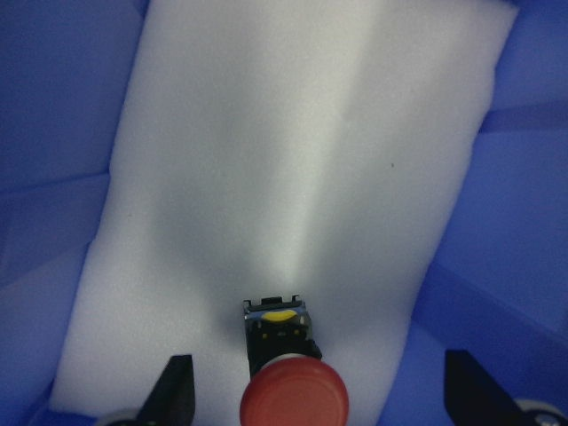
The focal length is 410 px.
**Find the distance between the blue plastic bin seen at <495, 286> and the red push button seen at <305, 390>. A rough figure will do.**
Around 94 mm.

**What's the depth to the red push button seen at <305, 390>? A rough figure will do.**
Estimated at 145 mm.

